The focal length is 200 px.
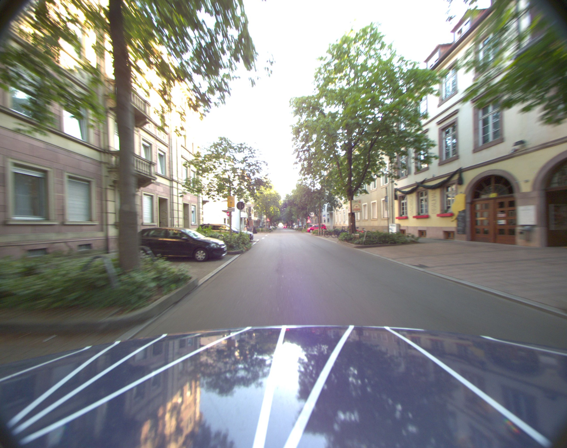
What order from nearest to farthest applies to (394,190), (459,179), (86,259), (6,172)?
(6,172)
(86,259)
(459,179)
(394,190)

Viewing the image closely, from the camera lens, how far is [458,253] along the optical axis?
8.97m

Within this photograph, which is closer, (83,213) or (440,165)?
(83,213)

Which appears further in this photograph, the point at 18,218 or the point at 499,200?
the point at 499,200

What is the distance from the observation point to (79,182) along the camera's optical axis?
8.78 meters

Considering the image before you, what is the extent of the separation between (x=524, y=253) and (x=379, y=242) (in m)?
5.85

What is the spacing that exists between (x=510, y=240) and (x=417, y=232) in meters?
6.24

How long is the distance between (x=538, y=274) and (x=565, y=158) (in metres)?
5.99

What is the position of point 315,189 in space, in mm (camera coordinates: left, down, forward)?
(-3813, -4595, 24954)

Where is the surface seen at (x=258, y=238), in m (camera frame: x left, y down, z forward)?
(3.11, 1.47, 23.22)

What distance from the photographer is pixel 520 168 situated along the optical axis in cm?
915

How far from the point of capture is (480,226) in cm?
1124

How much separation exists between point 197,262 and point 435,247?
469 inches

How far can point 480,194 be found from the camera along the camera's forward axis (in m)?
11.3

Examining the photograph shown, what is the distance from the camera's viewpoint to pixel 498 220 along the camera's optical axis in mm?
10332

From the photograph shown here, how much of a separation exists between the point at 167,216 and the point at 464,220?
2027cm

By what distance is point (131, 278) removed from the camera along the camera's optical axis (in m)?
3.96

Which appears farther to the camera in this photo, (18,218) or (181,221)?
(181,221)

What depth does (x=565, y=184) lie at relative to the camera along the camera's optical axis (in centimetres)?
874

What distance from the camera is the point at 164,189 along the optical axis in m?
15.1

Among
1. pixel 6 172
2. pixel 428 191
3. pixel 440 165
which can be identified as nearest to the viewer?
pixel 6 172

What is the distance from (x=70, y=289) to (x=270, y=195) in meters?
39.8

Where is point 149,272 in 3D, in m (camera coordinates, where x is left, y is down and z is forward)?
(3.16, 1.08, 4.66)
